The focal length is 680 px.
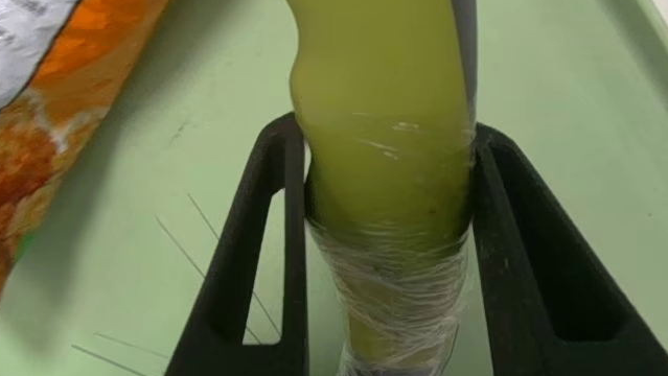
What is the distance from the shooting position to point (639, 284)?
190mm

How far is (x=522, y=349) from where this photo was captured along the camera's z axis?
8.4cm

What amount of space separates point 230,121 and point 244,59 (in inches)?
0.75

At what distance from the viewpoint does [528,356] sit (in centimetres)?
8.1

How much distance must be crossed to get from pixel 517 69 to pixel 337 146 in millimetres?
94

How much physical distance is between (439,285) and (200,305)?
0.047 metres

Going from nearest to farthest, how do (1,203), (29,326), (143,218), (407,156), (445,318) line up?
1. (407,156)
2. (445,318)
3. (1,203)
4. (143,218)
5. (29,326)

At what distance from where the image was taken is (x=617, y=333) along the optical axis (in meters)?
0.080

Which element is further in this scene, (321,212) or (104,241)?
(104,241)

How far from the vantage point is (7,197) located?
0.167m

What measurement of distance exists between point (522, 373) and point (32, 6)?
0.394 feet

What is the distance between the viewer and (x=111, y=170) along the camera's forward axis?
20.8 centimetres

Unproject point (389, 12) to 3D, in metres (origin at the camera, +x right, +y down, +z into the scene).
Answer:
(0.007, -0.023, 0.088)

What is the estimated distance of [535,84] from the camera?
0.177 m

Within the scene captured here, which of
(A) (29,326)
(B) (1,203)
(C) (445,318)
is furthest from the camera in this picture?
(A) (29,326)

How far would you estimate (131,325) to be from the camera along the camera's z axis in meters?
0.226

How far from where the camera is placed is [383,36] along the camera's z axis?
0.294 feet

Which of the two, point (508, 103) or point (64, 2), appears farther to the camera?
point (508, 103)

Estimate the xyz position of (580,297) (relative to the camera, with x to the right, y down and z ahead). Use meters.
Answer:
(0.032, 0.014, 0.087)

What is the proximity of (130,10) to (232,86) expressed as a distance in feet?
0.155

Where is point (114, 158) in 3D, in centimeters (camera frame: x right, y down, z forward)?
(-6.7, -0.9, 20.6)

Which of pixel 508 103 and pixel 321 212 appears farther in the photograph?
pixel 508 103

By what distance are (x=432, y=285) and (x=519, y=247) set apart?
30 millimetres
